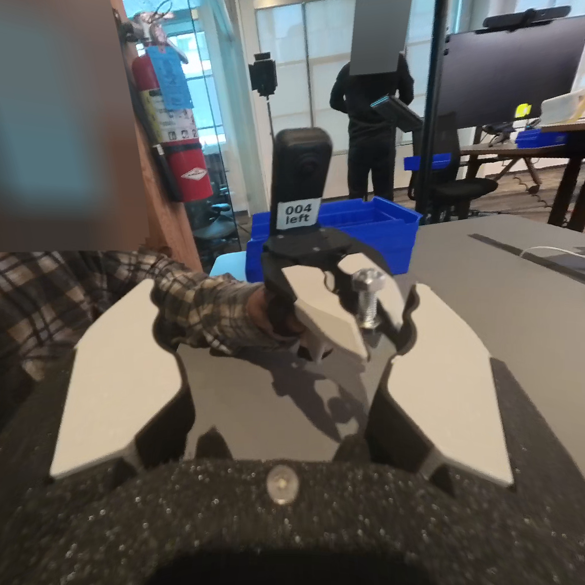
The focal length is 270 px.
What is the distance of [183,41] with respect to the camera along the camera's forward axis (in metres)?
3.774

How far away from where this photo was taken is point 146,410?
64 millimetres

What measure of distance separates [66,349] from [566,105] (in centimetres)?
327.0

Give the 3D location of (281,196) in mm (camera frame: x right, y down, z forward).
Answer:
(-10, -80, 228)

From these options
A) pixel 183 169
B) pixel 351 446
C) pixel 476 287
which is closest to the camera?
pixel 351 446

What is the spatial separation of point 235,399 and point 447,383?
0.250 metres

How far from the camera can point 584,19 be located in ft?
10.505

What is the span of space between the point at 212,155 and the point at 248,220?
102.2cm

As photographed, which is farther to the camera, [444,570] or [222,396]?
[222,396]

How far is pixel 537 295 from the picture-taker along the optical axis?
389 mm

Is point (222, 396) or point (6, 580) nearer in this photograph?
point (6, 580)

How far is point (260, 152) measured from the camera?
417.0cm

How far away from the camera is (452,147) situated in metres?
2.438

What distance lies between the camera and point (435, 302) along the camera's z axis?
10.7 cm

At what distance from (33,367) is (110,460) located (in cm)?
22.4

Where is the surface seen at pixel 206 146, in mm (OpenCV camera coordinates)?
(-1311, -2222, 4134)

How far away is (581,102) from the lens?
205.3 cm

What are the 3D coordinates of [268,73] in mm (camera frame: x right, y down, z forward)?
(-257, -2298, 2878)

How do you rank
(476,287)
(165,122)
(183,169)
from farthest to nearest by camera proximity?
(183,169) > (165,122) > (476,287)

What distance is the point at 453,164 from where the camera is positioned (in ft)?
8.122

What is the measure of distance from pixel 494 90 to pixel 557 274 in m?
4.392

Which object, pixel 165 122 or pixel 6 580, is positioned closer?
pixel 6 580

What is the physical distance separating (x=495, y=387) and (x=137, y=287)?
0.125 metres
